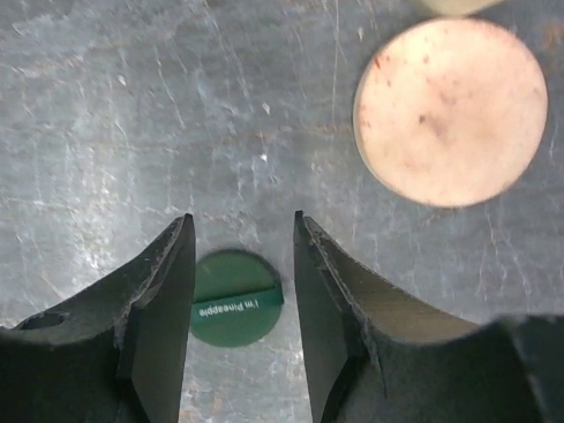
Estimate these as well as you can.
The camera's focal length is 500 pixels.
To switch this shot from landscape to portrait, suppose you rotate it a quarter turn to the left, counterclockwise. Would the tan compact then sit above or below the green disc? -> above
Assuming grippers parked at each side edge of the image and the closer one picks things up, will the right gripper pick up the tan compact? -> yes
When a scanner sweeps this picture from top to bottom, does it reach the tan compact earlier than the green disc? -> yes
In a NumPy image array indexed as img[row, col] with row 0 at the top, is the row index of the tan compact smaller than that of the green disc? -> yes
